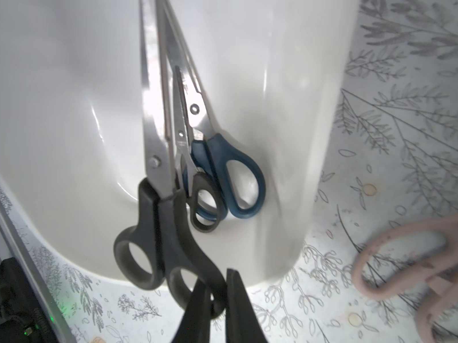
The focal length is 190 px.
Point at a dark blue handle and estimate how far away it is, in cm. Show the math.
Position in the image: (221, 153)
Opposite edges: (208, 139), (259, 210)
Span in the image = √((259 − 208)² + (210 − 139)²) = 87 px
Physical span ≈ 6.5 cm
Distance = focal length × physical span / span in the image = 190 × 6.5 / 87 = 14.2 cm
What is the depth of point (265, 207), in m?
0.15
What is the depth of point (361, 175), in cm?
14.3
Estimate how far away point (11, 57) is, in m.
0.10
